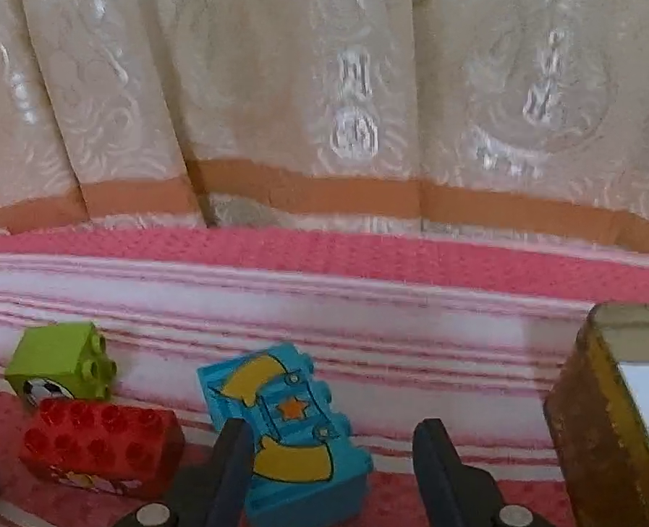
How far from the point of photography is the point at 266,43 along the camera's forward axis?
0.241 metres

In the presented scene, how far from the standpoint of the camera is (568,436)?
0.485ft

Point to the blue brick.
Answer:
[286,443]

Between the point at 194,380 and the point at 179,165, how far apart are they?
0.510 ft

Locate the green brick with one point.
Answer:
(62, 371)

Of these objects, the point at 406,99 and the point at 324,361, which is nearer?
the point at 324,361

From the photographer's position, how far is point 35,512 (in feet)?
0.421

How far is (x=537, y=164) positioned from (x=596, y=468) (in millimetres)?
201

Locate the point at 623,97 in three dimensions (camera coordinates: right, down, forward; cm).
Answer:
(18.6, -11.1, 22.1)

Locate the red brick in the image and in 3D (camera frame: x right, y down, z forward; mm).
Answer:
[102, 450], at (-82, 66, 138)

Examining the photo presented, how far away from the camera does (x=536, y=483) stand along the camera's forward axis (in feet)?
0.469

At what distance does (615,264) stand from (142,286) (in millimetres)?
321

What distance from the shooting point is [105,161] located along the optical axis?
274 mm

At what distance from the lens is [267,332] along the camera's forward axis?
0.218 meters

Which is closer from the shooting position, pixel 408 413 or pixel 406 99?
pixel 408 413

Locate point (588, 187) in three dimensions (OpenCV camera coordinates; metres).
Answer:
(0.180, -0.057, 0.266)

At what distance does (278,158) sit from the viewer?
0.286 m

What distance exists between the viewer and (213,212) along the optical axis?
1.081 feet

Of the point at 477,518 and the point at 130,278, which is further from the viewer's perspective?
the point at 130,278

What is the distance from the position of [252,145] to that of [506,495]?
25.1 centimetres

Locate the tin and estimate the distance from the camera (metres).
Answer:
[601,432], 0.123 metres
